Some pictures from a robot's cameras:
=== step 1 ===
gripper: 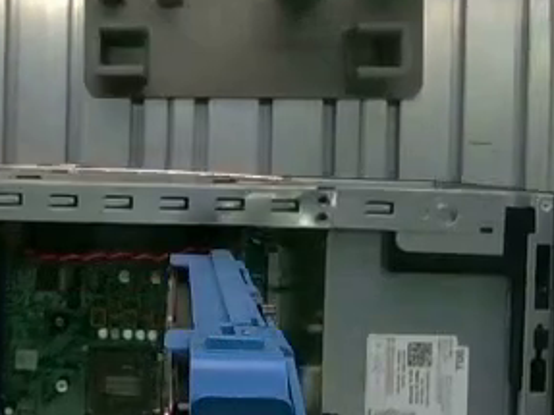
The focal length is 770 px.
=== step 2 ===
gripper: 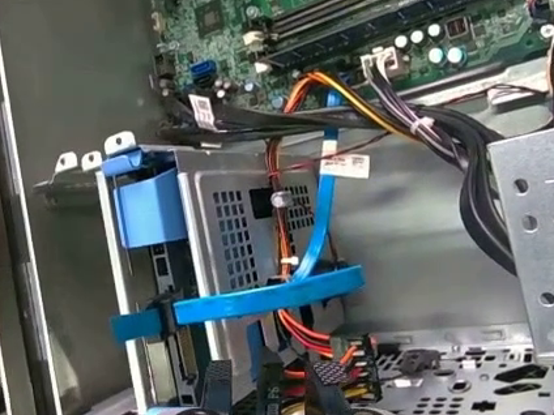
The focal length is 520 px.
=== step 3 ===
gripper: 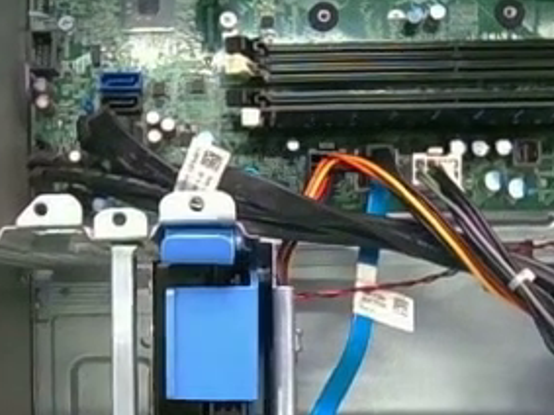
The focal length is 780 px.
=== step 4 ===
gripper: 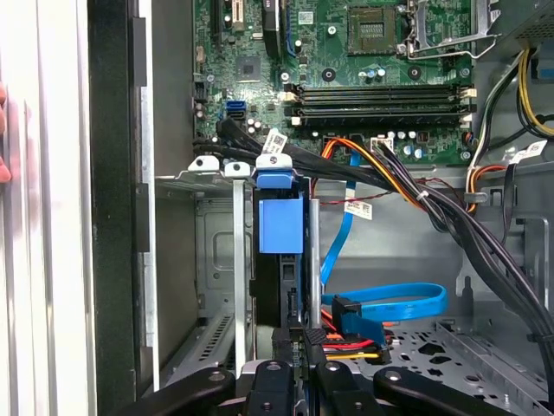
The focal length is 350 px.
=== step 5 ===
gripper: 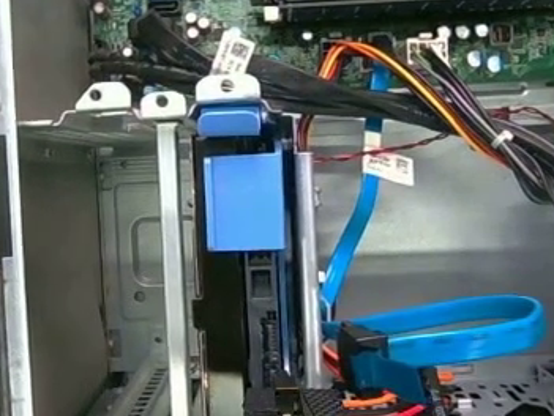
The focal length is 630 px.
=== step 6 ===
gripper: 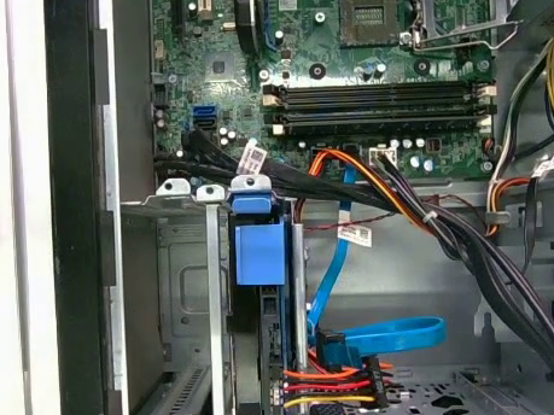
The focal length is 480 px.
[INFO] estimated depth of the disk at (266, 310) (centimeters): 21
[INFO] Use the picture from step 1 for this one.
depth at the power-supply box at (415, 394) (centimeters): 33
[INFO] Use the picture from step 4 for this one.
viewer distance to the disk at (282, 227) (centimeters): 17
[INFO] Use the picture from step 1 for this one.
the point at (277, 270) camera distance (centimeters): 47
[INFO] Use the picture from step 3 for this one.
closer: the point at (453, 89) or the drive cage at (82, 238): drive cage at (82, 238)
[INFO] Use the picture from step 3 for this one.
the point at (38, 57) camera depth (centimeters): 32
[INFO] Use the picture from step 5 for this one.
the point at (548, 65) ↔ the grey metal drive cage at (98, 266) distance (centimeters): 24
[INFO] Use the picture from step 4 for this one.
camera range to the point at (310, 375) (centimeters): 12
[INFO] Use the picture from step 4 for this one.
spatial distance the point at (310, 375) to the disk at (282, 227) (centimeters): 7
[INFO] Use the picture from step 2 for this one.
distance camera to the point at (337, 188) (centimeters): 34
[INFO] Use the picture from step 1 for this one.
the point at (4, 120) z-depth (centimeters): 46
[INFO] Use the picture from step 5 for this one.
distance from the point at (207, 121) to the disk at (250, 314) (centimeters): 6
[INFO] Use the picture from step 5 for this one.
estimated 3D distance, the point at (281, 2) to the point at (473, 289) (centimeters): 18
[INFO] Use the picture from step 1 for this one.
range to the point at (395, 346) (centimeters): 33
